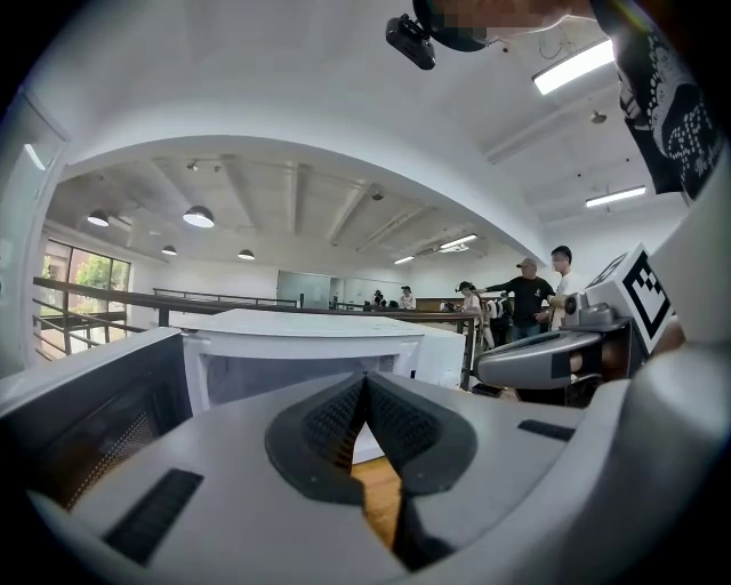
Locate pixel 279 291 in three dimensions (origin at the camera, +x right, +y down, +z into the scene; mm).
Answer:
(-2540, 57, 4828)

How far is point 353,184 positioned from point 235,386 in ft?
12.06

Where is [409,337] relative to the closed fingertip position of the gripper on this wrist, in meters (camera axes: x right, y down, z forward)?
(0.063, 0.023, 0.155)

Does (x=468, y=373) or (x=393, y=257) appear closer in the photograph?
(x=468, y=373)

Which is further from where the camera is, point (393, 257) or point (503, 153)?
point (393, 257)

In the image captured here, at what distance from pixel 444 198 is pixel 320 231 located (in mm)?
4194

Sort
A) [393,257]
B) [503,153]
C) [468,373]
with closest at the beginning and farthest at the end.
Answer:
[468,373] < [503,153] < [393,257]

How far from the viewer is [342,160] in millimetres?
1138

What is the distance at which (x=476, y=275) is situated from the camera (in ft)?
14.50

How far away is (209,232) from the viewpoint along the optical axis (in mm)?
3858

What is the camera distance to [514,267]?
353.0 cm

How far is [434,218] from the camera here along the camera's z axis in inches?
152.45

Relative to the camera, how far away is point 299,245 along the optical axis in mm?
4989

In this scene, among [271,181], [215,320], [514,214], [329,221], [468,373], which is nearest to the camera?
[215,320]

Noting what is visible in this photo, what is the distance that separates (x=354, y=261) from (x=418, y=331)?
17.286 ft

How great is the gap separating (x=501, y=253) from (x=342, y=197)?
4.36 metres

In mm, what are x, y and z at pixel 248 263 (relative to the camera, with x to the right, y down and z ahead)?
(-3338, -768, 4388)

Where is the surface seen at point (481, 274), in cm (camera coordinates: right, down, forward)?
(329.5, -43.1, 431.7)

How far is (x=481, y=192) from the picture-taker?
70.99 inches

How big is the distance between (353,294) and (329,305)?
84.6 centimetres

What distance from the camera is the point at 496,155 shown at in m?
1.86

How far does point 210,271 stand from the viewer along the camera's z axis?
3906 millimetres

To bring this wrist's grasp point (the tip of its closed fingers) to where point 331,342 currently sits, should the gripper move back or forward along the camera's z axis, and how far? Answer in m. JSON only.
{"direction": "forward", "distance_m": 0.104}

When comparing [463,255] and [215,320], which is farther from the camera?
[463,255]

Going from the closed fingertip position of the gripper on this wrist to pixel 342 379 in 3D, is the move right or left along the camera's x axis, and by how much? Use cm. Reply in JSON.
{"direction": "left", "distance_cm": 2.1}

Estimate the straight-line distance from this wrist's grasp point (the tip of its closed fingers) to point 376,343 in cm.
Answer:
13.3

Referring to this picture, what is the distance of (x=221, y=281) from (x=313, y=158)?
4.74 meters
